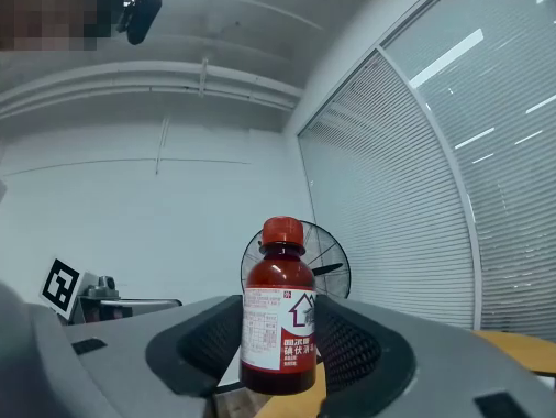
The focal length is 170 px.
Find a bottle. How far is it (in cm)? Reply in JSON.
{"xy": [278, 348], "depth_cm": 8.7}
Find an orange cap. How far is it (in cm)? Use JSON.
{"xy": [278, 230], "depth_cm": 11.6}
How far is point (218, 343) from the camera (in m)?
0.077
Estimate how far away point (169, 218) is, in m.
1.186
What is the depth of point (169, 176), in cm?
127.2
